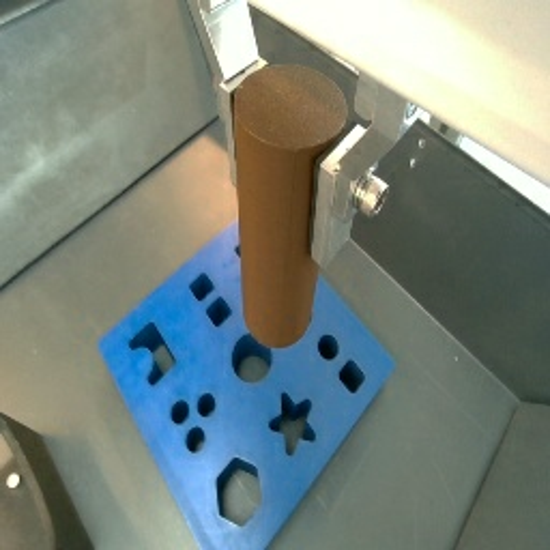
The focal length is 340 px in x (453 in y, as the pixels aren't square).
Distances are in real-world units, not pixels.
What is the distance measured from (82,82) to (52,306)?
23.8 cm

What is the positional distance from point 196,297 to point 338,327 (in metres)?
0.17

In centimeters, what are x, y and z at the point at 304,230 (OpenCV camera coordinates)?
(1.4, -1.3, 13.1)

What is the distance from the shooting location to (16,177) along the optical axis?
432 mm

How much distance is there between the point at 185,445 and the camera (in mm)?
318

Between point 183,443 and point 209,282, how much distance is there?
140mm

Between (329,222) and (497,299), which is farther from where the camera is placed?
(497,299)

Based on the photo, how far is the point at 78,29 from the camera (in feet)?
1.47

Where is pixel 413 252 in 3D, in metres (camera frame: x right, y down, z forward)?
(0.179, -0.021, 0.413)

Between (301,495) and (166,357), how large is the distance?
0.20 metres

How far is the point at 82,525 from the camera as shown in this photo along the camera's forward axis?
1.087 ft

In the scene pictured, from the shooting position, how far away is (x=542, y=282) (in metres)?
0.31

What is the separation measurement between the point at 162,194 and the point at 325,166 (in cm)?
45.8

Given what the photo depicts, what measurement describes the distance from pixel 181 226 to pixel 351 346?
0.28m

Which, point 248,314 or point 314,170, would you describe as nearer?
point 314,170

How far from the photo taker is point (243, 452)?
0.32m

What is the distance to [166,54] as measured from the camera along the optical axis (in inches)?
21.05

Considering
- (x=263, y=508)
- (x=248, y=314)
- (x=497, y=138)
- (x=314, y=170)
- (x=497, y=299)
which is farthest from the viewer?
(x=497, y=299)

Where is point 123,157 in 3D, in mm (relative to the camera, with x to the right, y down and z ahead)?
(-225, -136, 517)

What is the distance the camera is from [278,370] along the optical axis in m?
0.35

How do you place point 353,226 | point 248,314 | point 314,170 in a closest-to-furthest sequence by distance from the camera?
point 314,170 → point 248,314 → point 353,226

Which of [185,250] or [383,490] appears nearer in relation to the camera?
[383,490]

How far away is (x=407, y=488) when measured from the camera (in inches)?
13.69
